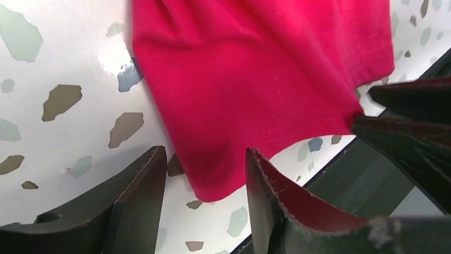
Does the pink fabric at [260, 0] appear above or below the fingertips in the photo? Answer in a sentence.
The pink fabric at [260, 0] appears above the fingertips in the photo.
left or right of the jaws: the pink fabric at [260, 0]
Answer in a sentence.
The pink fabric at [260, 0] lies to the gripper's right.
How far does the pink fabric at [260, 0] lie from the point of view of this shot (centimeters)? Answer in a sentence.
Looking through the camera, the pink fabric at [260, 0] is about 14.5cm away.
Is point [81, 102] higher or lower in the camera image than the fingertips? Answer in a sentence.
Point [81, 102] is higher in the camera image.
